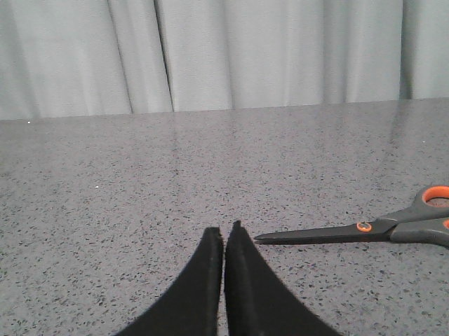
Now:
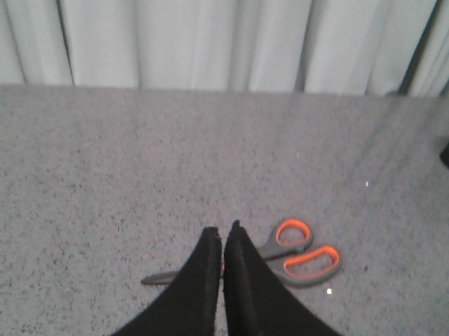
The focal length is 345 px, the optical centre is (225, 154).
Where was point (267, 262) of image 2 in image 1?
[418, 224]
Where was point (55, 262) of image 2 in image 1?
[159, 226]
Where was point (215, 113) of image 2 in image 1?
[314, 118]
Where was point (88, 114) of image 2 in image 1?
[188, 127]
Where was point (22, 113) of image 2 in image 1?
[130, 130]
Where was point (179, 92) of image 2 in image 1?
[273, 109]
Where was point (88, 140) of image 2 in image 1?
[188, 143]
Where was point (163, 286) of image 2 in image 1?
[284, 248]
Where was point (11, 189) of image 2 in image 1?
[118, 176]
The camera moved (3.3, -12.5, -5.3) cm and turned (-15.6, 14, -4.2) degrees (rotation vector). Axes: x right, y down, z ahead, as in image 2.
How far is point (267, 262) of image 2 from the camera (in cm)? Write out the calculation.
In image 1: (418, 224)
Lens distortion: small
Corrected for the turn = (418, 224) rotated by (15.6, -14, 4.2) degrees = (314, 136)
Shift in y = 136 - 262 = -126 px
Pixels from centre = 136 - 154 = -18 px
Depth = (focal length · move down - pixels from centre · move ahead) / shift = (345 · (-12.5) - (-18) · (-5.3)) / (-126) = (-4312.5 - 95.4) / (-126) = -4407.9 / (-126) = 35.0 cm
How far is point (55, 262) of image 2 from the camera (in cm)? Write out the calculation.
In image 1: (159, 226)
Lens distortion: small
Corrected for the turn = (159, 226) rotated by (15.6, -14, 4.2) degrees = (65, 124)
Shift in y = 124 - 262 = -138 px
Pixels from centre = 124 - 154 = -30 px
Depth = (focal length · move down - pixels from centre · move ahead) / shift = (345 · (-12.5) - (-30) · (-5.3)) / (-138) = (-4312.5 - 159) / (-138) = -4471.5 / (-138) = 32.4 cm
